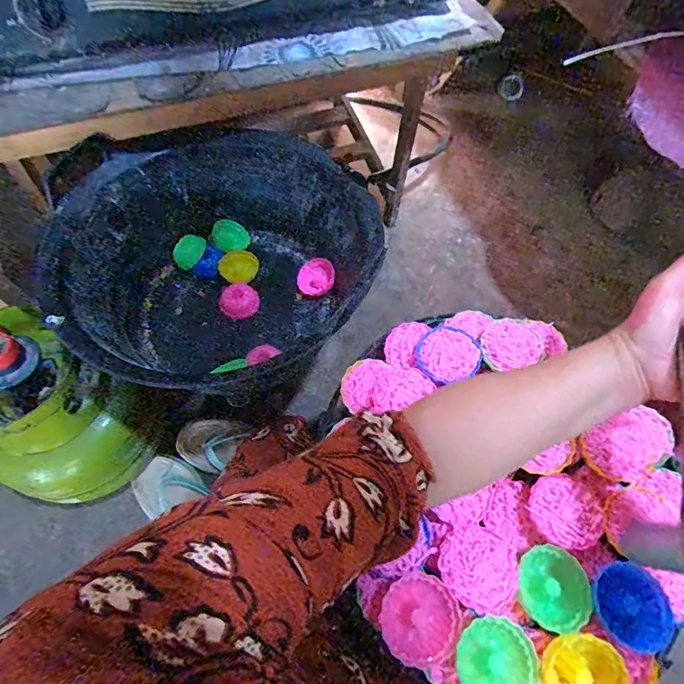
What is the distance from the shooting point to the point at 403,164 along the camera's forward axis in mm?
920

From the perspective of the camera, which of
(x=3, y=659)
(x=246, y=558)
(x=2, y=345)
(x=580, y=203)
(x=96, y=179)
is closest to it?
(x=3, y=659)

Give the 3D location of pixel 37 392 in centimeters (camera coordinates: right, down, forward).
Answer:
(-41.5, 6.9, 62.5)

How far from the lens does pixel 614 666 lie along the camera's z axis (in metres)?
0.338

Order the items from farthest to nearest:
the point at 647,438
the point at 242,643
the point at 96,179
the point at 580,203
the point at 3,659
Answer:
the point at 580,203 → the point at 96,179 → the point at 647,438 → the point at 242,643 → the point at 3,659

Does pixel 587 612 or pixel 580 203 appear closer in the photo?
pixel 587 612

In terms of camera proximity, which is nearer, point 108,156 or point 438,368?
point 438,368

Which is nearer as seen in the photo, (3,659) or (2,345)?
(3,659)

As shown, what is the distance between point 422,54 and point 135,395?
652 mm

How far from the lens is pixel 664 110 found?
0.626 meters

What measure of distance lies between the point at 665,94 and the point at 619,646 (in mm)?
687

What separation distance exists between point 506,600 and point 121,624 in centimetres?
29.8

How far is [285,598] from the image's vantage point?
0.208 metres

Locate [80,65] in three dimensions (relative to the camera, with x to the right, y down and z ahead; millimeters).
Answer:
(-338, -357, 591)

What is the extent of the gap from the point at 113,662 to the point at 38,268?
665 mm

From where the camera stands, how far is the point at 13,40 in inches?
21.34

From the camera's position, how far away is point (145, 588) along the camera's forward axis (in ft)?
0.584

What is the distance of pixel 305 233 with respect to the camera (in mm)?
761

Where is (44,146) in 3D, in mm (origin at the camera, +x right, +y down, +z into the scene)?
(-375, -247, 577)

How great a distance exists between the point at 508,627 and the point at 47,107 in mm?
734

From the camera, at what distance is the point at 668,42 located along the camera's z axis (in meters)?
0.662

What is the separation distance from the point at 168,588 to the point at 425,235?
1.003 m

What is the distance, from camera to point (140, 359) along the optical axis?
65.9cm
